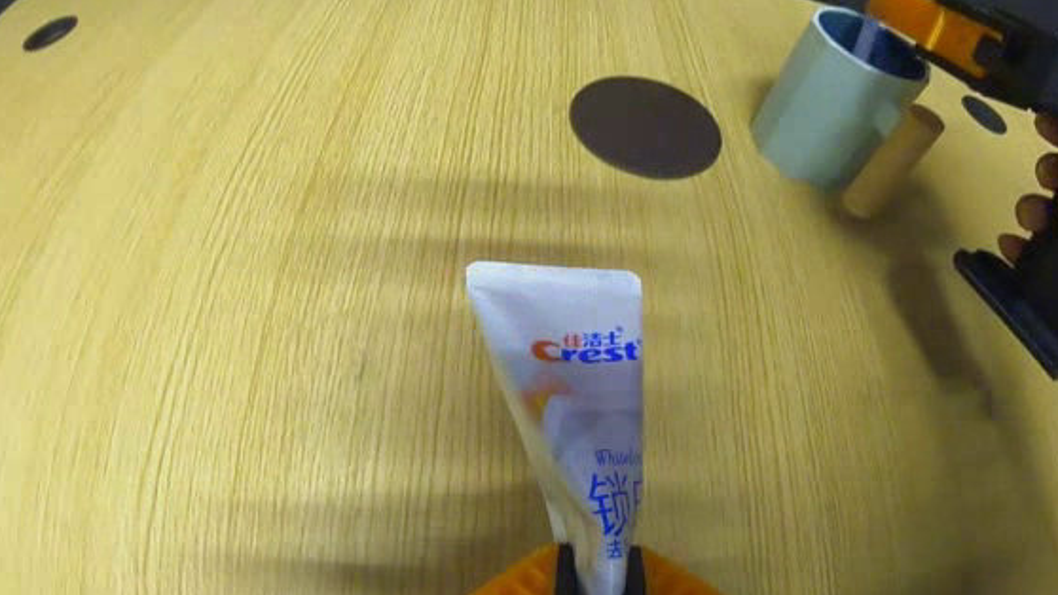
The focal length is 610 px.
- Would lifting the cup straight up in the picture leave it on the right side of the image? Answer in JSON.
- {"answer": "yes"}
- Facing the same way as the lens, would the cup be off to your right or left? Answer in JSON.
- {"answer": "right"}
